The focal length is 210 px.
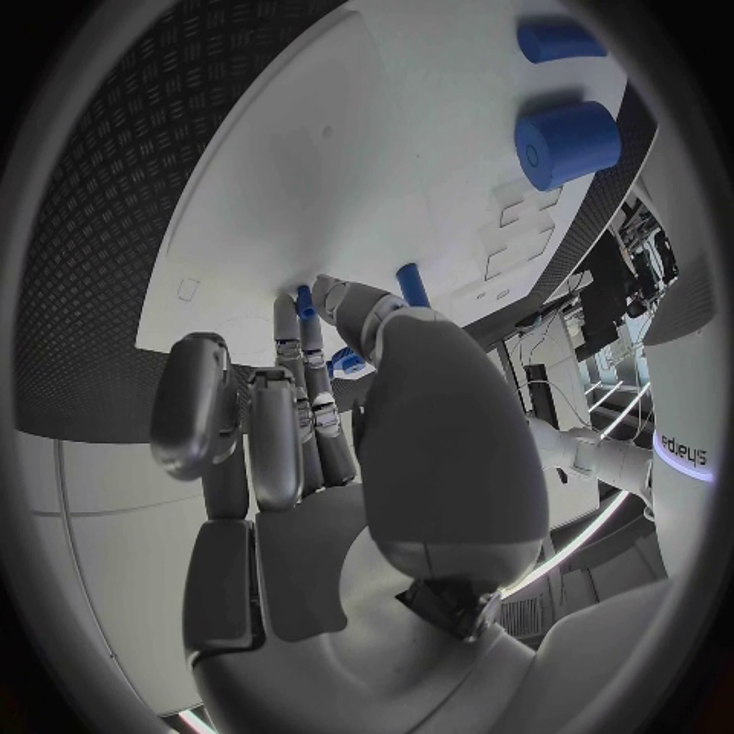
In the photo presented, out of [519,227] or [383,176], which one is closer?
[383,176]

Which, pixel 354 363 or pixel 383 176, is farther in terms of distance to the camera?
pixel 354 363

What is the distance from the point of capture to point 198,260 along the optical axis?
91mm

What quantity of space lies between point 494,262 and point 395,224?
0.102 m

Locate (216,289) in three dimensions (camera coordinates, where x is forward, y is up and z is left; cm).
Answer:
(11.6, 4.1, 9.8)

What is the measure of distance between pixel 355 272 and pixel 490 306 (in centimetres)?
26.1

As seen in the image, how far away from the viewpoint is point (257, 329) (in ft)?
0.571

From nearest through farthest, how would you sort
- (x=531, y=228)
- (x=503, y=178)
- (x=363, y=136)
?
1. (x=363, y=136)
2. (x=503, y=178)
3. (x=531, y=228)

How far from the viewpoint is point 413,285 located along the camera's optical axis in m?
0.140

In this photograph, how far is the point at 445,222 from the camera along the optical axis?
12.0cm

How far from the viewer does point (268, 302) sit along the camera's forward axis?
146 millimetres

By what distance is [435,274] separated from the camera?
175 mm

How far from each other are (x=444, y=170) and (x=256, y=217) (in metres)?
0.100

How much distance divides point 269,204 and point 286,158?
0.070 ft

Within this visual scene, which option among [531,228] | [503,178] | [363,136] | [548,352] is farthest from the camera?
[548,352]

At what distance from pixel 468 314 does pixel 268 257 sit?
29.3 cm

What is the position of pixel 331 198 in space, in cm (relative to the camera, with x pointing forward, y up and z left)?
(9.0, 6.7, 1.5)

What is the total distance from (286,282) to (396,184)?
0.286ft

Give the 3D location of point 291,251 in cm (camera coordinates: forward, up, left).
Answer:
(11.2, 5.4, 4.2)

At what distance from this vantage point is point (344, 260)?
13.2 cm

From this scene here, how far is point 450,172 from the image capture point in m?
0.088

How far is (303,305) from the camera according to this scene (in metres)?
0.126
